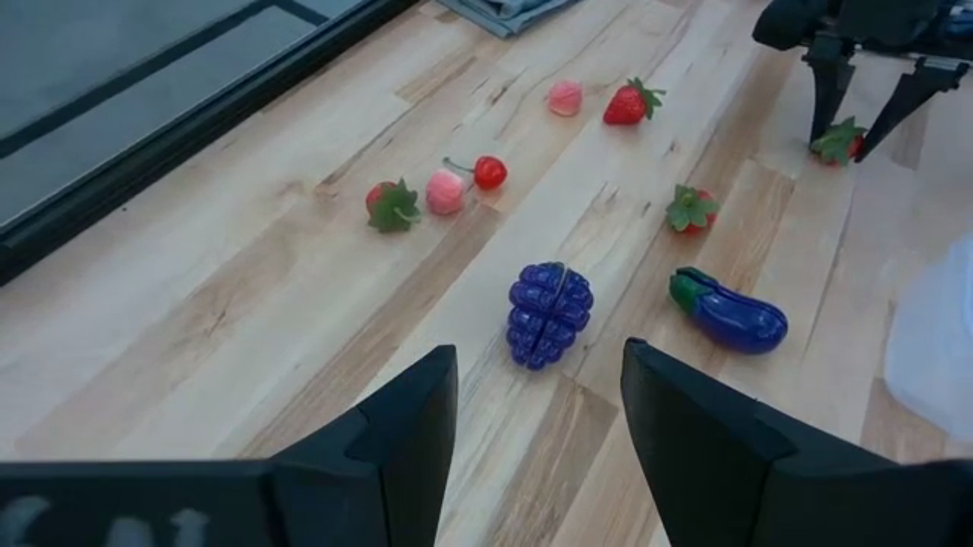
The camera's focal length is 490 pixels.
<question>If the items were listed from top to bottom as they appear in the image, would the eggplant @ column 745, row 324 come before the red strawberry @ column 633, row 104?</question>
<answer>no</answer>
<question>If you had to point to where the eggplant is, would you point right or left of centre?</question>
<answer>right</answer>
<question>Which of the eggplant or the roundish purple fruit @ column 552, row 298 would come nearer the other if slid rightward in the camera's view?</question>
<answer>the roundish purple fruit</answer>
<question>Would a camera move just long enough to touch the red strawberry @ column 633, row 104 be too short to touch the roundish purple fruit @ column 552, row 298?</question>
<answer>no</answer>
